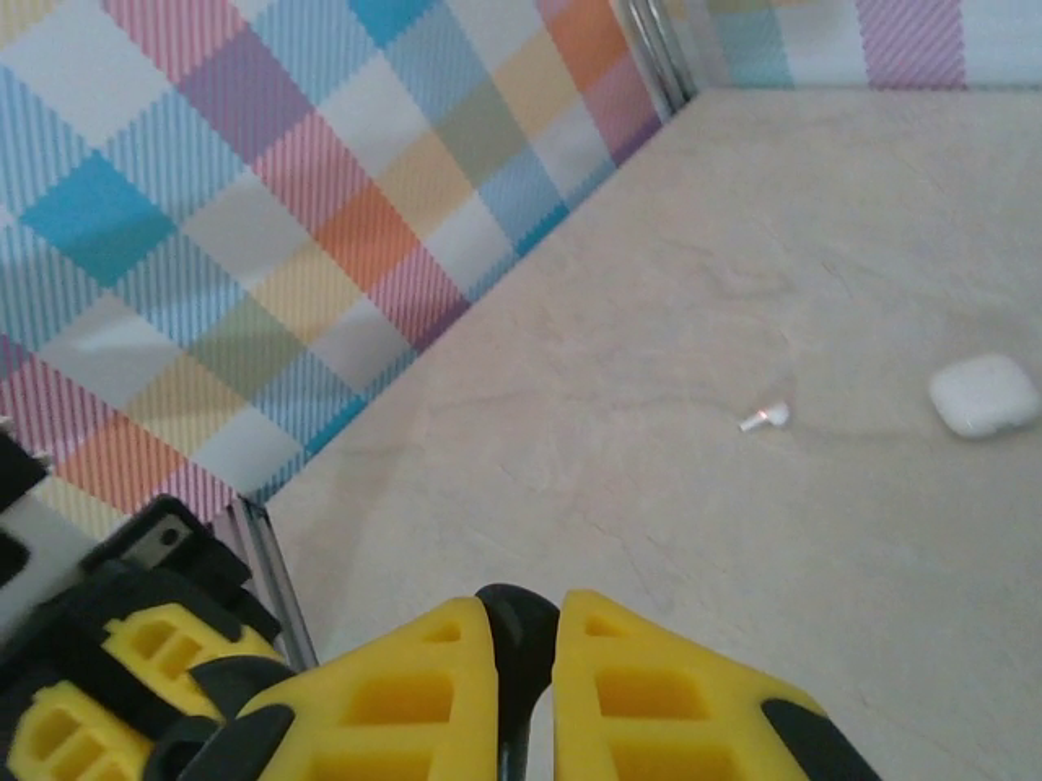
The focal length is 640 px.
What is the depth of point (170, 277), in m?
0.614
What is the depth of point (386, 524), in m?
0.565
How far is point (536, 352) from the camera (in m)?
0.608
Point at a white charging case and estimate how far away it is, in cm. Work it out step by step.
Location: (985, 397)
Edge pixels: (973, 358), (998, 432)
Apparent span = √((998 - 973)² + (432 - 358)²) = 78 px
True span ≈ 4.4 cm
Depth = focal length × true span / apparent span = 640 × 4.4 / 78 = 36.1 cm
